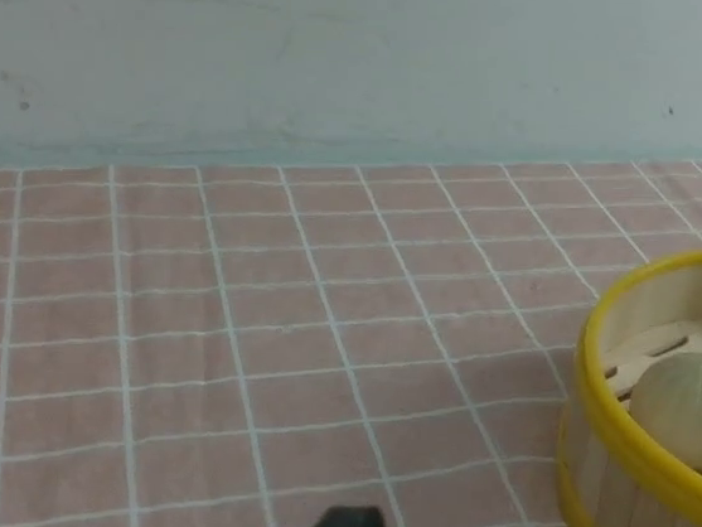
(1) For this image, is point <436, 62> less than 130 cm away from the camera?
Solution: yes
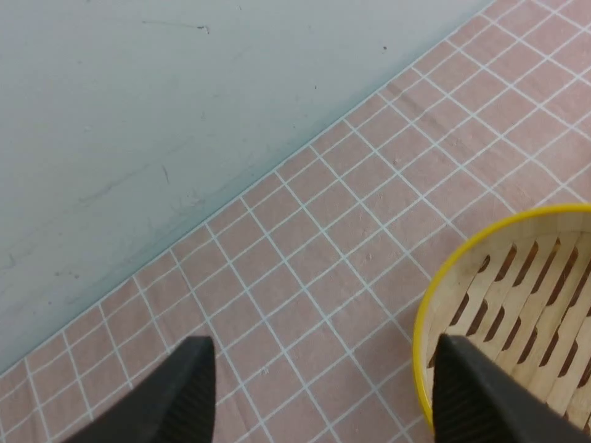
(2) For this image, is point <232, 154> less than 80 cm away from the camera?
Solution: yes
